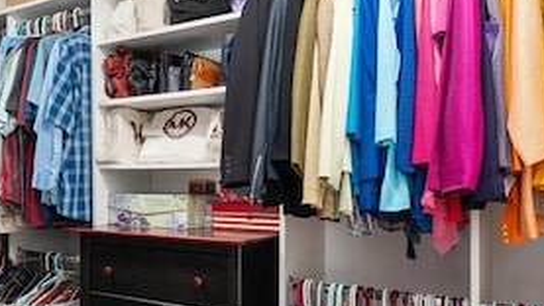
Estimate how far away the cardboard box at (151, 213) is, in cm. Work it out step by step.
Opposite edges: (108, 212), (204, 213)
True size ≈ 41.1 cm
Apparent size = √((204 − 108)² + (213 − 212)²) = 96 px
Focal length ≈ 520 px
Depth = focal length × true size / apparent size = 520 × 41.1 / 96 = 222.6 cm
